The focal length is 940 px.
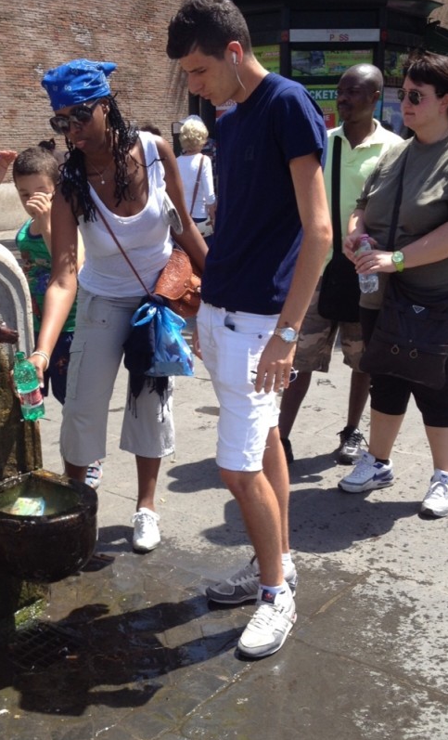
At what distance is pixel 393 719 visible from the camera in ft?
9.28

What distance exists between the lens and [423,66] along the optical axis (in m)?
3.84

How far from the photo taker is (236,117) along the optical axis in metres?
3.14

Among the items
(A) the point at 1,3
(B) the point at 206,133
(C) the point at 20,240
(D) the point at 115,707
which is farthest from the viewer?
(A) the point at 1,3

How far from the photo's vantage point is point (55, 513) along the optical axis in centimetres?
302

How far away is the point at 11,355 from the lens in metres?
3.26

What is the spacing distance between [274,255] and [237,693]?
55.9 inches

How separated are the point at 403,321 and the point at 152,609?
161 cm

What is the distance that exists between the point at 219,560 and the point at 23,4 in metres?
17.6

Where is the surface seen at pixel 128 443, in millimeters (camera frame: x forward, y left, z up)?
(4033, 411, -316)

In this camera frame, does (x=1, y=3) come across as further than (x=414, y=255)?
Yes

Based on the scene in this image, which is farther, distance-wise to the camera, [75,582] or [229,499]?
[229,499]

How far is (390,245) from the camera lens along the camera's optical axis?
409 cm

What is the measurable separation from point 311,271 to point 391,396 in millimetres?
1633

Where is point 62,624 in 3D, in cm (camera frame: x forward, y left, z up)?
(340, 59, -93)

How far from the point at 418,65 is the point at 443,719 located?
2511 millimetres

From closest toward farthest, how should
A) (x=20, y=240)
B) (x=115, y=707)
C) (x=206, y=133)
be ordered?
(x=115, y=707) → (x=20, y=240) → (x=206, y=133)

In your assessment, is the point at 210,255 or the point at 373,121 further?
the point at 373,121

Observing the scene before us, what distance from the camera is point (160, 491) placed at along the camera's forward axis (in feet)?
15.3

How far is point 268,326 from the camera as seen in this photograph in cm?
311

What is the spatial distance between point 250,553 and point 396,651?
0.96m

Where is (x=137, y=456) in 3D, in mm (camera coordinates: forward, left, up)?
(4062, 374, -374)

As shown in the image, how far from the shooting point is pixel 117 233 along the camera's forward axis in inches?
143
